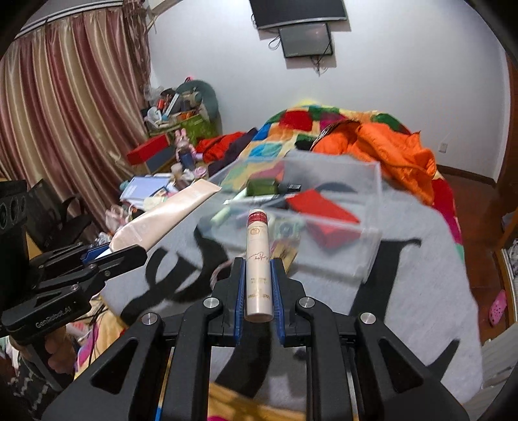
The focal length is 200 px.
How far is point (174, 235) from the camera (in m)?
0.33
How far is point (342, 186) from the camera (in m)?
0.31
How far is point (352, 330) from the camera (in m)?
0.06
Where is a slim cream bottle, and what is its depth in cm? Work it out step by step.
Position in the image: (258, 259)
Edge pixels: (246, 265), (270, 265)
Apparent size = 270 - 246 = 24 px
Real size ≈ 1.4 cm
Distance = focal length × real size / apparent size = 200 × 1.4 / 24 = 11.7 cm
